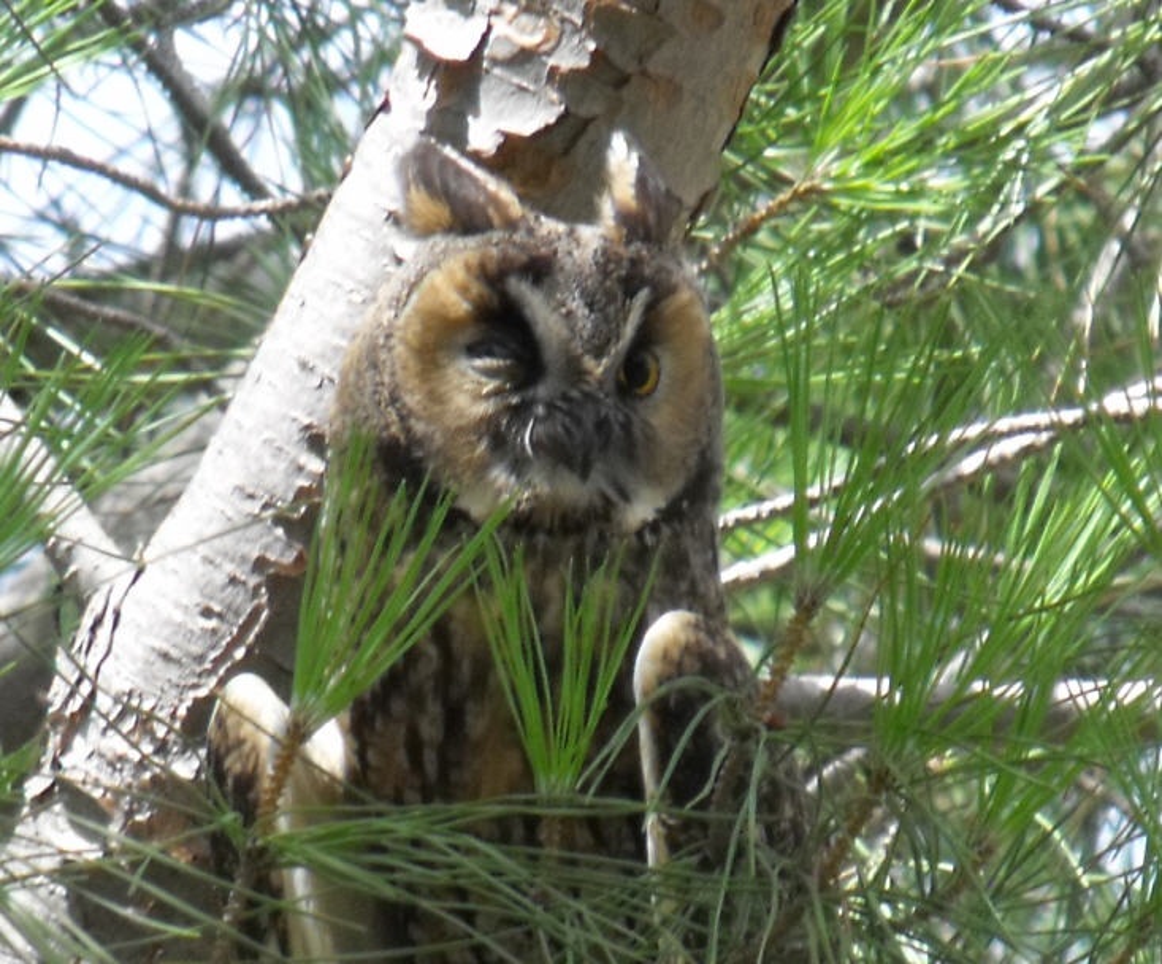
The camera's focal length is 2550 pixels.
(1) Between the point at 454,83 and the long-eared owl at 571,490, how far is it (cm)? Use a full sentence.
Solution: The estimated distance from the point at 454,83 to the long-eared owl at 571,490 is 12.2 cm.
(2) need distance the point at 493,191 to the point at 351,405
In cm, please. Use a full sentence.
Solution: The segment joining the point at 493,191 and the point at 351,405 has a length of 7.7 cm.
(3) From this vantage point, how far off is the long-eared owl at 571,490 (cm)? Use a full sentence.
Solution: From where the picture was taken, the long-eared owl at 571,490 is about 72.3 cm away.
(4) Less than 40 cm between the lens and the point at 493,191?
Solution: No.
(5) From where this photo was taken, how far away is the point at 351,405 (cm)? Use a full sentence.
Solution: Seen from the camera, the point at 351,405 lies at a depth of 70.9 cm.
